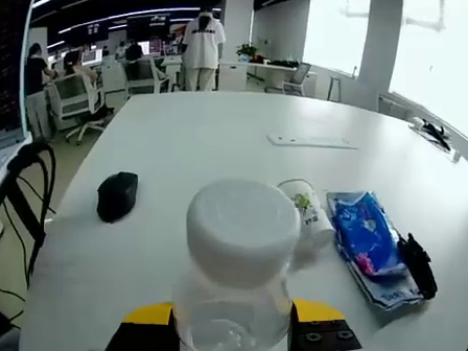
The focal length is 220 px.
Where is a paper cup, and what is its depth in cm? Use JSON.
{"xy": [317, 233], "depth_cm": 23.4}
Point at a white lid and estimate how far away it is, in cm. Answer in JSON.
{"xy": [242, 223], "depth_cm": 5.7}
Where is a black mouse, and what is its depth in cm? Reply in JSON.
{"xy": [117, 192], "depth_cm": 28.1}
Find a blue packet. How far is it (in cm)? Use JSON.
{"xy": [368, 236], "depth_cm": 26.4}
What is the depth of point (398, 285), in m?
0.21
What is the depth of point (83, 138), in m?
2.20
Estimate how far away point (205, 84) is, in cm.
250.9
